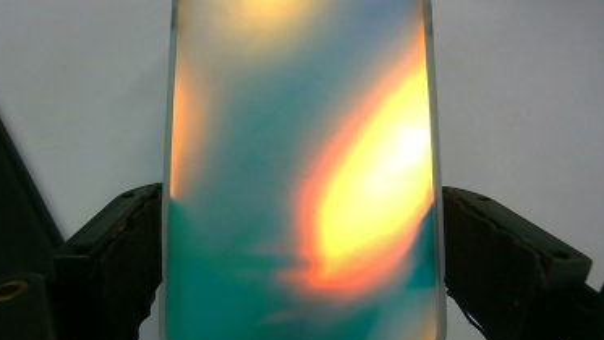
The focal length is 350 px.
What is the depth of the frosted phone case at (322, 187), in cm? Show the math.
Actual span ≈ 6.4 cm
Edges: (165, 187), (438, 187)
Apparent span = 438 - 165 = 273 px
Depth = focal length * actual span / apparent span = 350 * 6.4 / 273 = 8.2 cm
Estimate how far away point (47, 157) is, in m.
0.177
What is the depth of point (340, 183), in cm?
8.2
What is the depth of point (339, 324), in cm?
7.9
